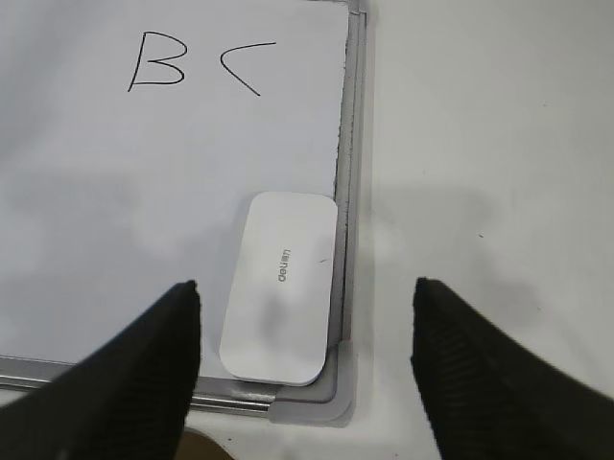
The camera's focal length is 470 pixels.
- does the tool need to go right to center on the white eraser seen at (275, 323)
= no
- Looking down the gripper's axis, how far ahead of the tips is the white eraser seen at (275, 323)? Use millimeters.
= 125
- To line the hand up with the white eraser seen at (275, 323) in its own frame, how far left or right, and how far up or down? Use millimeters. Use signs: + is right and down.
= (-15, 100)
